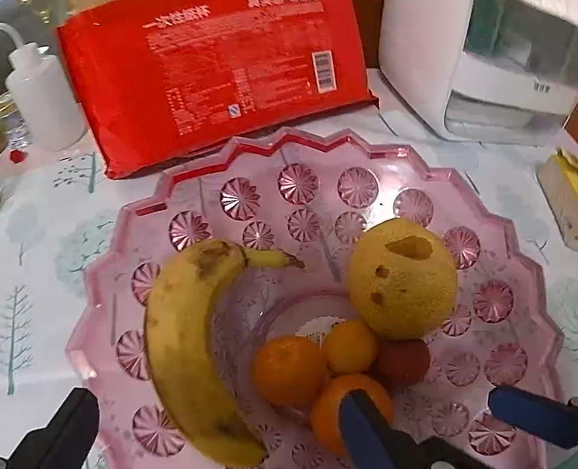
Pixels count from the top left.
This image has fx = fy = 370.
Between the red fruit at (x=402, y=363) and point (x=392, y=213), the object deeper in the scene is point (x=392, y=213).
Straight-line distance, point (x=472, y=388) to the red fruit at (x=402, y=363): 0.052 metres.
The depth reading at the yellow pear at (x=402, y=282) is 0.184 metres.
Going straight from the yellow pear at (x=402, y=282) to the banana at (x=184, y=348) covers 0.114 metres.
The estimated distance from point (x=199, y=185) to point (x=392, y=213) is 0.137 metres.
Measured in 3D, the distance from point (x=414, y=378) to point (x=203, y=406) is 0.124 metres.
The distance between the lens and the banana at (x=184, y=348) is 0.160 metres.
